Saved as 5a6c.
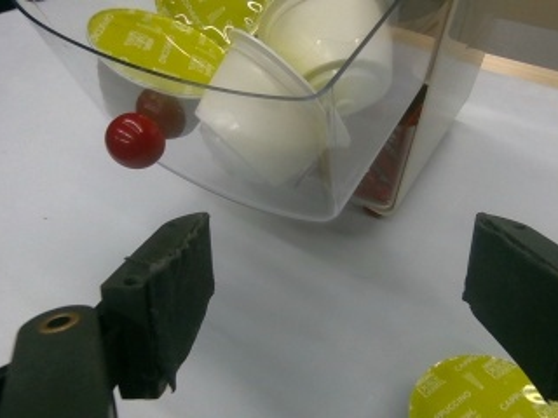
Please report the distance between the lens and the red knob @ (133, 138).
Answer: ~11.5 cm.
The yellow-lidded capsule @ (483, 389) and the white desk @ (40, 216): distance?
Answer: ~26.5 cm.
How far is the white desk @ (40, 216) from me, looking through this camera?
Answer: ~25.3 cm.
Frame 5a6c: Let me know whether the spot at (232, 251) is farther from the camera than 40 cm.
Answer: Nope.
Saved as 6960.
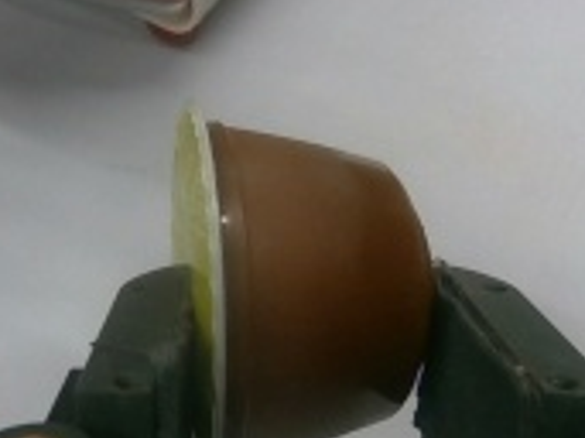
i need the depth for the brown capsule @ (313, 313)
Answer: ~8.7 cm.
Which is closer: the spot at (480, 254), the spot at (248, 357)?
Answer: The spot at (248, 357).
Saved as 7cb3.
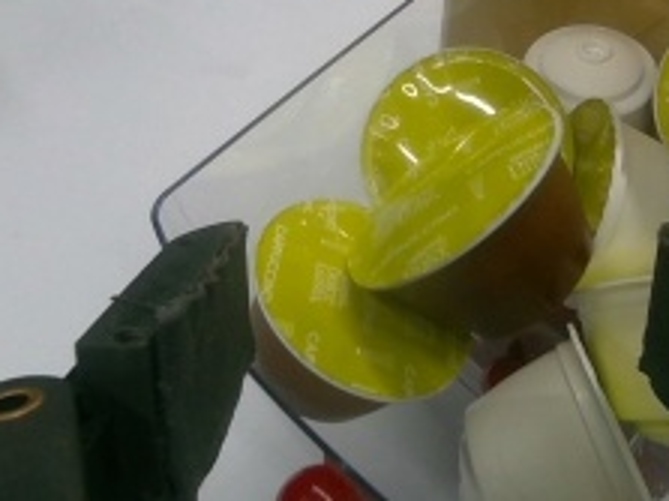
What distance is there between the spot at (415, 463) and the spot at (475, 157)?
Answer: ~15.2 cm.
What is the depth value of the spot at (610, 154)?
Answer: ~13.6 cm.
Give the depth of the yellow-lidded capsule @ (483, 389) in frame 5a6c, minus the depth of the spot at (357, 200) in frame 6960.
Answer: 4.4 cm.
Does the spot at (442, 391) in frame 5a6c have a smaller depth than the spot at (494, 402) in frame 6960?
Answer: Nope.
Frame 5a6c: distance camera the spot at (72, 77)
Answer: ~37.6 cm.
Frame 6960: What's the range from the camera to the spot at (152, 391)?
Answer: ~6.9 cm.
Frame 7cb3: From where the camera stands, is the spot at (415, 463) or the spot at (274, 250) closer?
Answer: The spot at (274, 250).
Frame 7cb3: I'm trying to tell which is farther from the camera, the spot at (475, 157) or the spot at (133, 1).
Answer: The spot at (133, 1).
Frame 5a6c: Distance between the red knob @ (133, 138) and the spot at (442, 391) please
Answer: ~14.4 cm.
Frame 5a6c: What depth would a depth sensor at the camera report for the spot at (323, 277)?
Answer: ~21.5 cm.
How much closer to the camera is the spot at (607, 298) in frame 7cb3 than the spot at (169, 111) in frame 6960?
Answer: 8.5 cm.
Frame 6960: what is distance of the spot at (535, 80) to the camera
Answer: ~22.2 cm.
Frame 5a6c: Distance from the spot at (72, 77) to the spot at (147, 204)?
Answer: ~20.3 cm.
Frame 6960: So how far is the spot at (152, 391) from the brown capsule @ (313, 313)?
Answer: ~2.4 cm.
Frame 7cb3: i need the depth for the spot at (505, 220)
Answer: ~11.3 cm.
